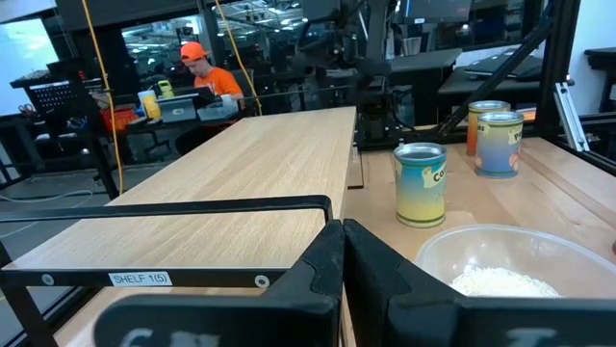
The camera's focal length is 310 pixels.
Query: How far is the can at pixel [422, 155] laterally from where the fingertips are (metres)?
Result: 0.133 m to the right
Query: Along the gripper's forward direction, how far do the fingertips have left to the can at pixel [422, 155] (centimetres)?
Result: around 29.2 cm
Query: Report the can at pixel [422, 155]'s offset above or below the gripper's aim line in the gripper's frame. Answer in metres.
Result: 0.057 m down
